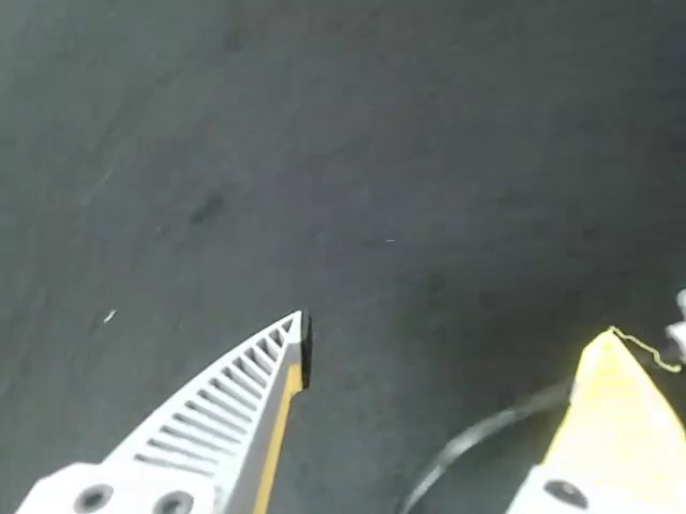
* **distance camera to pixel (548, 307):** 17.2cm
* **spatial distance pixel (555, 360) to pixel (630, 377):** 6.1cm
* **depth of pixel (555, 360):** 16.8cm
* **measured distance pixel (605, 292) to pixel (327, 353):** 10.5cm
